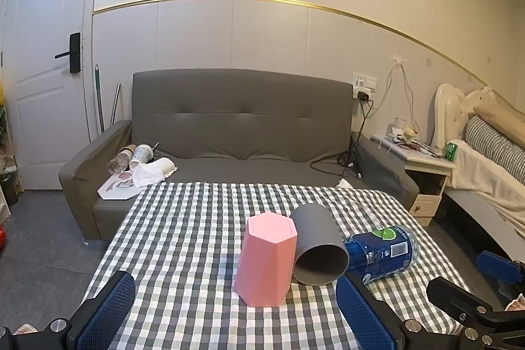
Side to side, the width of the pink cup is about 2.2 inches.
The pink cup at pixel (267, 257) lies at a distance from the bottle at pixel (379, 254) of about 5.9 inches.
